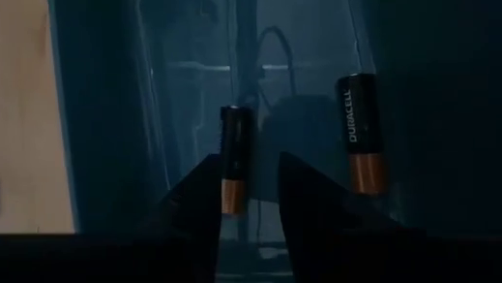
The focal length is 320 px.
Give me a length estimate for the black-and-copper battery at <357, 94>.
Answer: 50 mm.
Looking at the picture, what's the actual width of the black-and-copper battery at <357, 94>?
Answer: 15 mm or so.
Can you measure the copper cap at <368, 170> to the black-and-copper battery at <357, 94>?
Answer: I'd say 32 mm.
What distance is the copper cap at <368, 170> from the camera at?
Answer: Maybe 131 mm.
